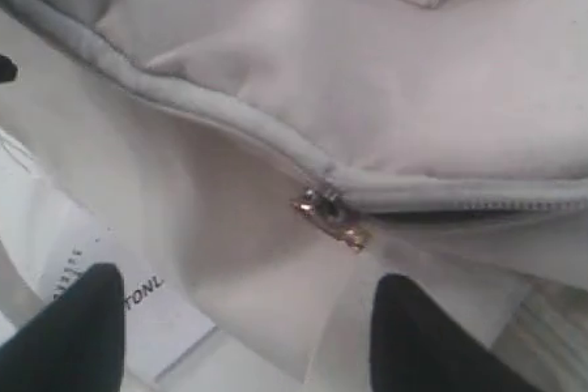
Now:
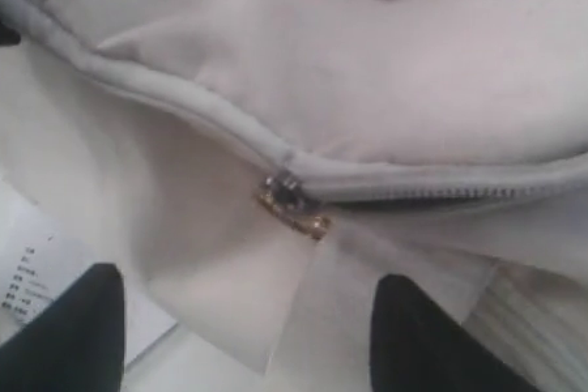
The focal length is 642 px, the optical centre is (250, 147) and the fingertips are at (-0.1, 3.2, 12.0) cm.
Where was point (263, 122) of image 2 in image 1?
[305, 135]
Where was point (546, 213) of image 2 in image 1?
[581, 229]
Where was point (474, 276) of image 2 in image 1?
[510, 291]
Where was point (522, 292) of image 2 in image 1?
[555, 308]
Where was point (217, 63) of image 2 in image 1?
[260, 78]
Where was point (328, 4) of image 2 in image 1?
[366, 17]
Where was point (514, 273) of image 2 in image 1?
[548, 290]
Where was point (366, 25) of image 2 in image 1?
[403, 37]
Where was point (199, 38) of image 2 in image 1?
[243, 53]
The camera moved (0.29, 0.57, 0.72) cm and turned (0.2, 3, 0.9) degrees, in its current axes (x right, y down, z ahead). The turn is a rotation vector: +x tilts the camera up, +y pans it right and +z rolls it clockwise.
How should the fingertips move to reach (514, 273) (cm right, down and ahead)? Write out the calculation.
Match in image 1: (548, 290)
Lens distortion: small, but the point shifts too little to triangulate reliably
Depth by eye ≈ 15.7 cm
Right of the camera = (x − centre x) × depth ÷ focal length = (514 − 250) × 15.7 ÷ 642 = 6.5 cm
Down from the camera = (y − centre y) × depth ÷ focal length = (273 − 147) × 15.7 ÷ 642 = 3.1 cm
Offset = (right, down, depth) − fingertips = (6.5, 3.1, 15.7) − (-0.1, 3.2, 12.0) = (6.6, -0.1, 3.7) cm
Between the fingers? no
